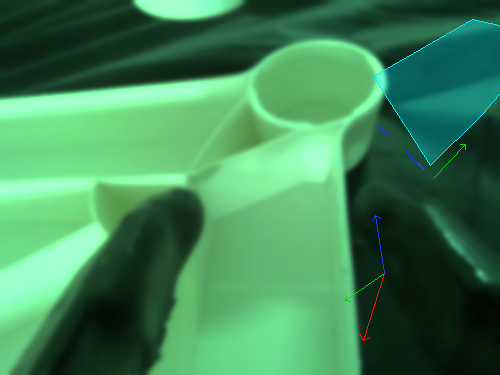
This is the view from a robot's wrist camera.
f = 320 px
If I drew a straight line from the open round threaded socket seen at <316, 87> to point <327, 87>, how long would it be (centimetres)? 0.7
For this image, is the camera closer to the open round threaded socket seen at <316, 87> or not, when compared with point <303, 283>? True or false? false
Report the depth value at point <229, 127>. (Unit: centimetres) 18.3
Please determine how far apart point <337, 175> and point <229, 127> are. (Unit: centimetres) 7.2
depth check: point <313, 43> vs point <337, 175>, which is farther point <313, 43>
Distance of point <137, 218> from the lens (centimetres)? 7.3
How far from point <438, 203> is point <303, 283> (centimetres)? 9.0
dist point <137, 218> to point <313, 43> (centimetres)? 15.9
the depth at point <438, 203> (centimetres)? 7.3
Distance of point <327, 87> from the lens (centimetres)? 20.1
